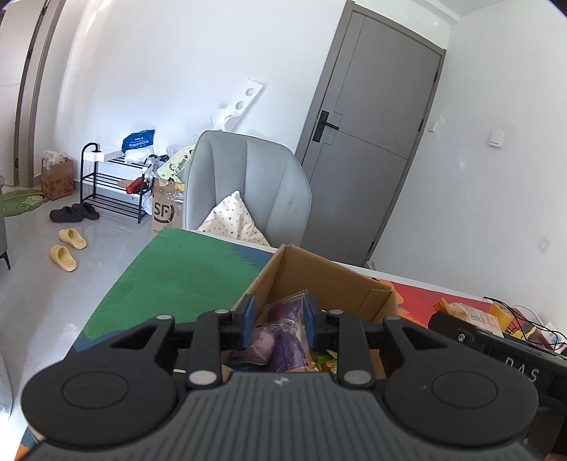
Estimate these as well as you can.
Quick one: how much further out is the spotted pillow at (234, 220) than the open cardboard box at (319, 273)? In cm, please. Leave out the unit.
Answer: 48.5
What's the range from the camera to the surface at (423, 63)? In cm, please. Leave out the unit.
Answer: 145.0
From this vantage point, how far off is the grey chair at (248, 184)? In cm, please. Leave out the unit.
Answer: 88.4
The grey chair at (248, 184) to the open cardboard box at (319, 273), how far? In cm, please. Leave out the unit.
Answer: 62.4
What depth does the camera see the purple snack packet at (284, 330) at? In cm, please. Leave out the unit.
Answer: 25.9
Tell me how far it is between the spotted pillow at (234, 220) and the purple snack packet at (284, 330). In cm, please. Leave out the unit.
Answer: 58.7
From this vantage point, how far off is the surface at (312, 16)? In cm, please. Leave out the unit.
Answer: 133.9
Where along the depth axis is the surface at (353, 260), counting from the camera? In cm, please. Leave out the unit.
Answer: 215.8
